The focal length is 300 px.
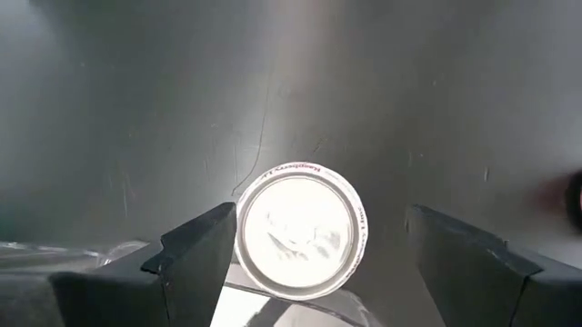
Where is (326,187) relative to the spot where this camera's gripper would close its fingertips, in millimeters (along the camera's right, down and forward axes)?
(4, -10, 17)

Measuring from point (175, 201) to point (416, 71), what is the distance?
24.2cm

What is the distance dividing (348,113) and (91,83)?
24.1cm

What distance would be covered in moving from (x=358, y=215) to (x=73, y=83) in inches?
11.67

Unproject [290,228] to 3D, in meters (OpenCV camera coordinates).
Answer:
(-0.001, 0.027, 0.128)

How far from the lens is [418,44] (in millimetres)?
264

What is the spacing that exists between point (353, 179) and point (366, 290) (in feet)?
0.299

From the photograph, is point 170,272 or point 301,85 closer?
point 170,272

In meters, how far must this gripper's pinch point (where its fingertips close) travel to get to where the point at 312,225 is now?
0.019

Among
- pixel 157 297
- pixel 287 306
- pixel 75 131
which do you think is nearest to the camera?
pixel 157 297

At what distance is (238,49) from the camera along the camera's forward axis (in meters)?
0.271

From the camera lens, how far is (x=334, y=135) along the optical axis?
0.257 meters

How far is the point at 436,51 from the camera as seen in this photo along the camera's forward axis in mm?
263

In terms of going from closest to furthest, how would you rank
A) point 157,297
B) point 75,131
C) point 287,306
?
1. point 157,297
2. point 287,306
3. point 75,131

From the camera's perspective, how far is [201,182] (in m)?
0.257

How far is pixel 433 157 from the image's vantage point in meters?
0.251

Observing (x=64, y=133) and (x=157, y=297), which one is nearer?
(x=157, y=297)

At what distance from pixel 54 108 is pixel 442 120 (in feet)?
1.162

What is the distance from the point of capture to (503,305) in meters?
0.062

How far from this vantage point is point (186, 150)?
261 mm

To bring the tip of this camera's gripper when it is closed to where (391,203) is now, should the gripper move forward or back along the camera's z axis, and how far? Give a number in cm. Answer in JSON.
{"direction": "forward", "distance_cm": 13.7}

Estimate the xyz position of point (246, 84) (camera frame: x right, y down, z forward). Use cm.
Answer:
(-4.3, -7.4, 26.6)

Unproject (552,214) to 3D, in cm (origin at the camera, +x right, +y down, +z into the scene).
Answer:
(21.3, 4.0, 24.0)

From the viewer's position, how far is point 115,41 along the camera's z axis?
10.95 inches

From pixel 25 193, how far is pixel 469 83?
0.410 m

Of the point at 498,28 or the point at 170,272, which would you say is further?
the point at 498,28

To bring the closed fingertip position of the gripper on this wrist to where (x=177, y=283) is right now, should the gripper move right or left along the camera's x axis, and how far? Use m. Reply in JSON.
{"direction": "left", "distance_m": 0.036}
